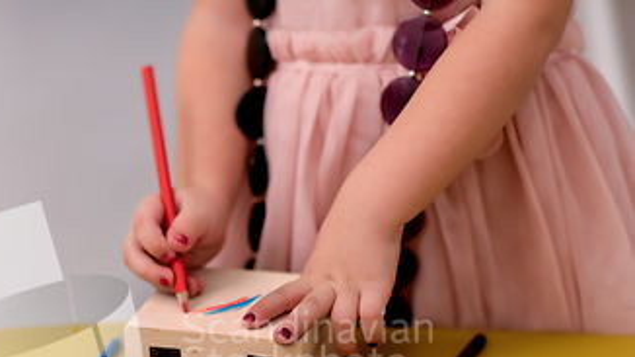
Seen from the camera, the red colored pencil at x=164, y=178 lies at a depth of 110.5 centimeters.
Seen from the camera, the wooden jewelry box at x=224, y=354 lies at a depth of 99.2 centimeters.
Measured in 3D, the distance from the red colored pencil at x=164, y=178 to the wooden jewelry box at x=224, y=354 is 18.2 centimeters.
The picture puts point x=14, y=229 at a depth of 107.7 centimeters.
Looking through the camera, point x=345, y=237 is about 106.7 centimeters away.
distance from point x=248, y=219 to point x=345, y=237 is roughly 24.8 centimeters
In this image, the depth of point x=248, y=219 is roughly 130.6 centimeters.
